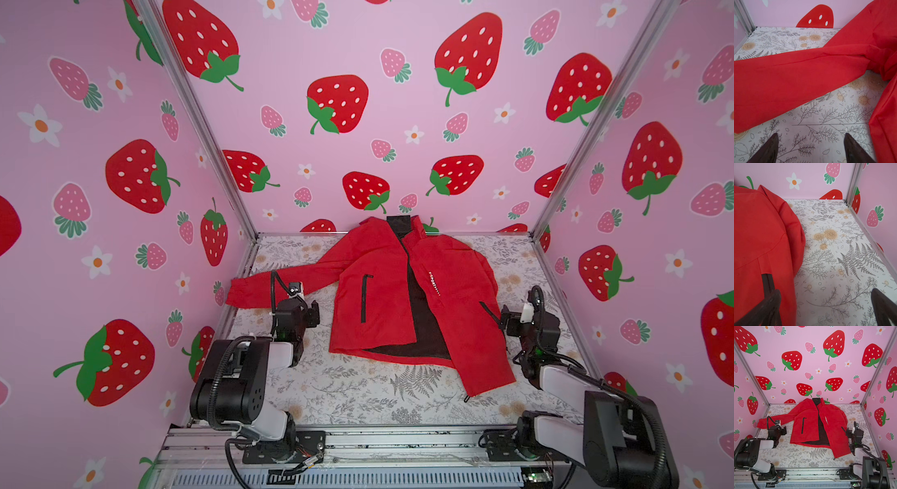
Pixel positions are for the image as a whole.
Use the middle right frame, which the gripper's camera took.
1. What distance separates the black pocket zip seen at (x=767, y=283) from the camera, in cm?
16.9 cm.
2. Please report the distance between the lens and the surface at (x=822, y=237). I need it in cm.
28.7 cm.
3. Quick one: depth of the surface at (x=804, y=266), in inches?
8.8 in.
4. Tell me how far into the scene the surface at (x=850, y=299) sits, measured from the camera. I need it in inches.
7.0 in.
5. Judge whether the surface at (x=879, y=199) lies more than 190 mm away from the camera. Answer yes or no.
Yes.
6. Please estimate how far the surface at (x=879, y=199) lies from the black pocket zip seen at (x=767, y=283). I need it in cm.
40.7 cm.
